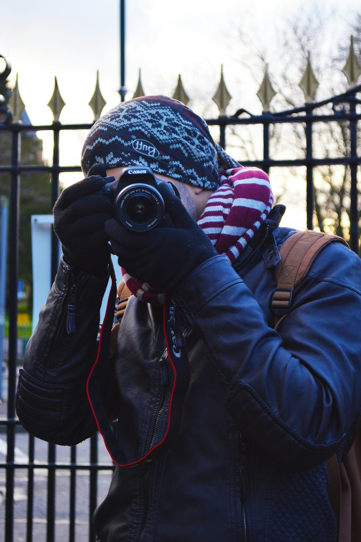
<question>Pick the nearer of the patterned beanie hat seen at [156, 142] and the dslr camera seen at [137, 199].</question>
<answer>the dslr camera</answer>
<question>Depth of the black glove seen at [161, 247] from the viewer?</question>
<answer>approximately 1.19 m</answer>
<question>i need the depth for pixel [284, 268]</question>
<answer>approximately 1.28 m</answer>
